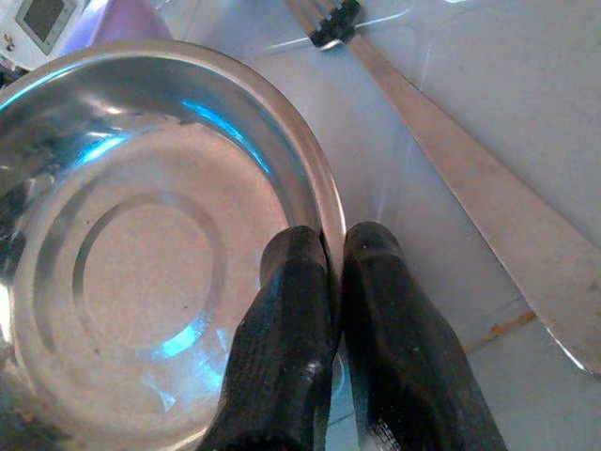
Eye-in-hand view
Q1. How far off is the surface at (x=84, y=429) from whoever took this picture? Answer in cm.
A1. 12.7 centimeters

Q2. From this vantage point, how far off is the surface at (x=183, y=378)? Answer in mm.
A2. 121 millimeters

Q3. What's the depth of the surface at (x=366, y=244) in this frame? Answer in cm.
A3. 7.8 centimeters

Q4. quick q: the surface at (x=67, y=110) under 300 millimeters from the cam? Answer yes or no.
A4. yes

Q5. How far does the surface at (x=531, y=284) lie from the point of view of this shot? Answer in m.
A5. 0.090 meters

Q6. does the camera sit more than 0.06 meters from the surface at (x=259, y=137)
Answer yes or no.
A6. yes

